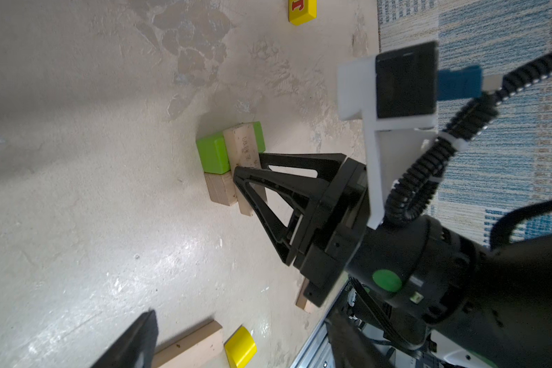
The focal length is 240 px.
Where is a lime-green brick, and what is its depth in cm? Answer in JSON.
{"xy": [212, 148], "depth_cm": 20.5}
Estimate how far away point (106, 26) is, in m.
0.17
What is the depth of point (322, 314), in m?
0.41
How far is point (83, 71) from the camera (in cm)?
15.8
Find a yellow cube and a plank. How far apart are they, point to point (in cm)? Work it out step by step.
Yellow cube: pixel (302, 1), depth ≈ 28.8 cm
Plank: pixel (198, 347), depth ≈ 21.7 cm
Gap in the image plane ≈ 36.4 cm
Depth gap = 28.8 - 21.7 = 7.1 cm
Total distance = √(gap in the image plane² + depth gap²) = √(36.4² + 7.1²) = 37.1 cm
